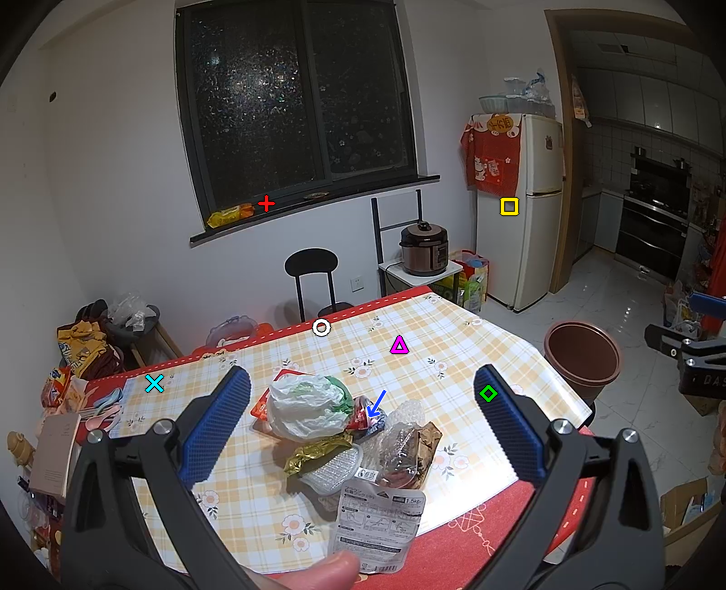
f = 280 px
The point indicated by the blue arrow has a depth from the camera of 45.6 centimeters.
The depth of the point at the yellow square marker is 159.2 centimeters.
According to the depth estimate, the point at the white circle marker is 78.7 centimeters from the camera.
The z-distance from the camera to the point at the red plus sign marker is 142.9 centimeters.
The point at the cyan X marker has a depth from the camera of 62.4 centimeters.
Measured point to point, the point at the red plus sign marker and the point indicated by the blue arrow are 131.8 centimeters apart.
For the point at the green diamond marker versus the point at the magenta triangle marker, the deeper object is the point at the magenta triangle marker.
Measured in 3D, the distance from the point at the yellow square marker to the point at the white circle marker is 149.3 centimeters.
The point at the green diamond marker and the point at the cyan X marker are 88.4 centimeters apart.
